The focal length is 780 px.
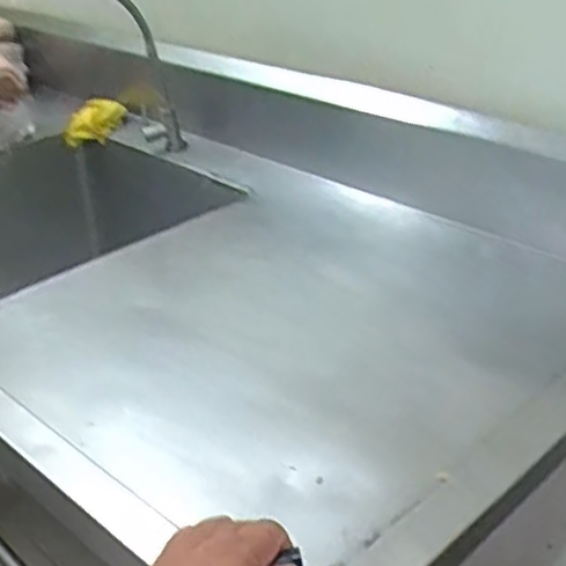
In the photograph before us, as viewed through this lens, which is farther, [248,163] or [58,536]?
[58,536]

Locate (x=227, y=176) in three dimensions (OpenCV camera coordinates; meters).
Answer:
(-0.096, -0.184, 1.342)

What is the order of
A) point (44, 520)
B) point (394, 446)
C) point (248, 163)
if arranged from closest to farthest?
1. point (394, 446)
2. point (248, 163)
3. point (44, 520)

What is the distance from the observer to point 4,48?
1866 mm

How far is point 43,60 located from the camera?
219.0 centimetres

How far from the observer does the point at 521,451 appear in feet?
2.114

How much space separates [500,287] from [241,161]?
54.0 cm

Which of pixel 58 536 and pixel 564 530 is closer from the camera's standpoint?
pixel 564 530

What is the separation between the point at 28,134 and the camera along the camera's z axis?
1.512m

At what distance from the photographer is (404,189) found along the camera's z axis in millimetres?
1329

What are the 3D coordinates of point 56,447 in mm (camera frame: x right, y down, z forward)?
(-197, 143, 666)

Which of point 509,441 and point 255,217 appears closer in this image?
point 509,441

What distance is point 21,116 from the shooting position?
149.7 centimetres

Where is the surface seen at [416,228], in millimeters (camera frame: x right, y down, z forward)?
(192, -78, 1129)

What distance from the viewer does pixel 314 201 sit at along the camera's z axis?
1208 millimetres

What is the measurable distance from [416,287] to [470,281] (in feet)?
0.231

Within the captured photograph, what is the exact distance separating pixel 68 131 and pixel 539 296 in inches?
42.11

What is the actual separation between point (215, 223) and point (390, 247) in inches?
10.00

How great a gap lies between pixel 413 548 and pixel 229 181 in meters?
0.877

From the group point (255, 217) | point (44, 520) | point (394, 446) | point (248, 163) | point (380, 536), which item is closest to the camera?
point (380, 536)

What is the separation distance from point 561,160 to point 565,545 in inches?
25.74

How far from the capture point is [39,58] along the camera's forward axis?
2.162m

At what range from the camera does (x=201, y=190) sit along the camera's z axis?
1.336 metres
